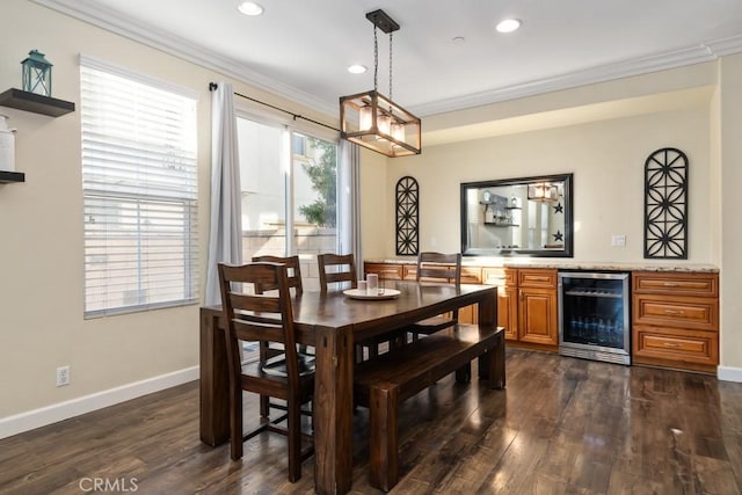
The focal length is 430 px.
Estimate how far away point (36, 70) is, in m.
2.564
